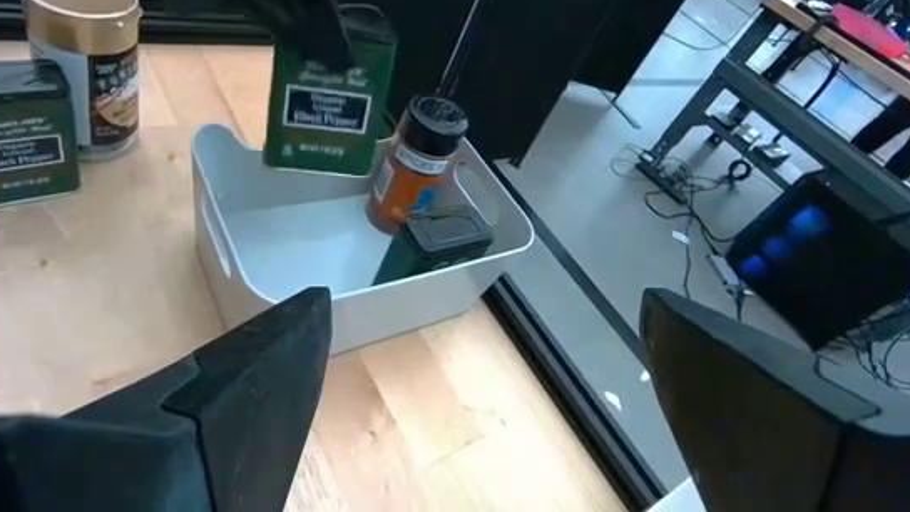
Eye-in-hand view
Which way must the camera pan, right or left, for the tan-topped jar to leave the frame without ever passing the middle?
right
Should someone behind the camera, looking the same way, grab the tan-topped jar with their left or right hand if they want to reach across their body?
right
